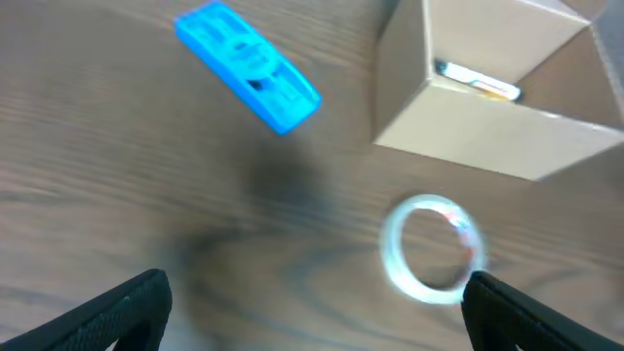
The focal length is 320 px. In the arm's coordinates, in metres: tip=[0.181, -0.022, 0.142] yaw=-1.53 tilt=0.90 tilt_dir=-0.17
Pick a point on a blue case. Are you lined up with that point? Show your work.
Blue case: pixel (230, 47)
Going straight down, the gripper lands at: (257, 302)
Error right in the picture ≈ -0.045 m
Error up in the picture ≈ 0.209 m
Picture right, in the arm's axes = (cos(yaw), sin(yaw)) = (cos(-1.53), sin(-1.53)) = (0.041, -0.999)
Picture up, in the arm's axes = (-sin(yaw), cos(yaw)) = (0.999, 0.041)
Move = error right · picture right + error up · picture up = -0.045 · (0.041, -0.999) + 0.209 · (0.999, 0.041) = (0.207, 0.054) m
Goal = tip + move = (0.181, -0.022) + (0.207, 0.054) = (0.388, 0.032) m
Distance to move = √(0.207² + 0.054²) = 0.214 m
Lined up (within 0.02 m)? 0.214 ≥ 0.02, so no
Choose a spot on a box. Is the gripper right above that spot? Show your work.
Box: pixel (527, 42)
Going straight down, the gripper lands at: (257, 302)
Error right in the picture ≈ 0.260 m
Error up in the picture ≈ 0.264 m
Picture right, in the arm's axes = (cos(yaw), sin(yaw)) = (cos(-1.53), sin(-1.53)) = (0.041, -0.999)
Picture up, in the arm's axes = (-sin(yaw), cos(yaw)) = (0.999, 0.041)
Move = error right · picture right + error up · picture up = 0.260 · (0.041, -0.999) + 0.264 · (0.999, 0.041) = (0.274, -0.249) m
Goal = tip + move = (0.181, -0.022) + (0.274, -0.249) = (0.455, -0.271) m
Distance to move = √(0.274² + (-0.249)²) = 0.370 m
Lined up (within 0.02 m)? 0.370 ≥ 0.02, so no
